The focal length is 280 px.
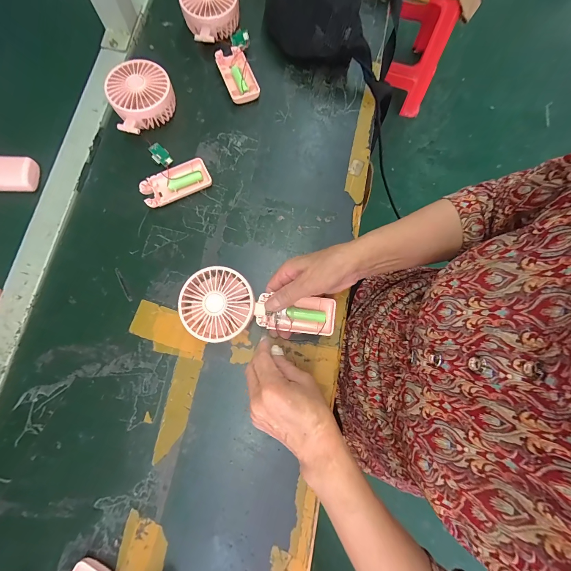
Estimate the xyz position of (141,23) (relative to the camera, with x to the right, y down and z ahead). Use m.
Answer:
(-0.238, -0.433, 0.462)

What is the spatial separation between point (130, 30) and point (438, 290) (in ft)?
1.951

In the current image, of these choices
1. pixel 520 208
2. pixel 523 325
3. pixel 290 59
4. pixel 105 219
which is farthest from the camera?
pixel 290 59

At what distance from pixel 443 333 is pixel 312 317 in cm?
14.1

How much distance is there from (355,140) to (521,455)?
410mm

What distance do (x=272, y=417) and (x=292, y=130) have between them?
15.77 inches

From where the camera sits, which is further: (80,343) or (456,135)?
(456,135)

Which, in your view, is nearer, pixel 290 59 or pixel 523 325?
pixel 523 325

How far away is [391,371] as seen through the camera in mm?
324

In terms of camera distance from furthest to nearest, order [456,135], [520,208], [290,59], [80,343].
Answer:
[456,135] → [290,59] → [80,343] → [520,208]

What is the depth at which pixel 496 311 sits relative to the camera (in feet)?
0.728

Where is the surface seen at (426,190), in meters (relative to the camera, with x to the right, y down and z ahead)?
(0.658, -0.443, 1.304)

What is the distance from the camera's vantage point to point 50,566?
30.5 centimetres

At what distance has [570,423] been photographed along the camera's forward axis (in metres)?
0.162

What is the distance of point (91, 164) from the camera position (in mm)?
404

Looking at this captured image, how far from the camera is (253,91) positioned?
16.71 inches

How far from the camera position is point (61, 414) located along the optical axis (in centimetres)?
33.6

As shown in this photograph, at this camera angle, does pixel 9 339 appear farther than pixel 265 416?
Yes

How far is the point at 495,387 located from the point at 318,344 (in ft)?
0.625

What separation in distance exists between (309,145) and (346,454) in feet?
1.320

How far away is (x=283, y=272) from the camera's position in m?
0.328

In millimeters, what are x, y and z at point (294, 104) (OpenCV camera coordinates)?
(14, -283, 437)

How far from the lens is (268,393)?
0.254m
